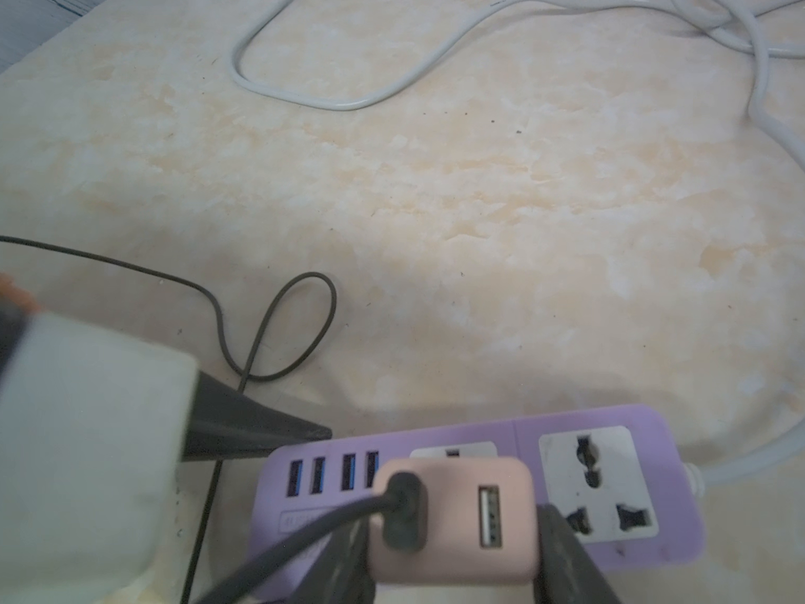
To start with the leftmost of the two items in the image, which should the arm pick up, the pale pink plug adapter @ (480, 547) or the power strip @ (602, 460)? the pale pink plug adapter
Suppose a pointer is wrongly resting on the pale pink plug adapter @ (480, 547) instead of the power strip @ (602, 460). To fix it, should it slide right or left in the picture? right
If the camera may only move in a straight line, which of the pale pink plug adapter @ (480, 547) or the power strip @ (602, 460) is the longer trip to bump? the power strip
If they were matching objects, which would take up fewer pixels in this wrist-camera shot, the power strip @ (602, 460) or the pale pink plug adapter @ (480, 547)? the power strip
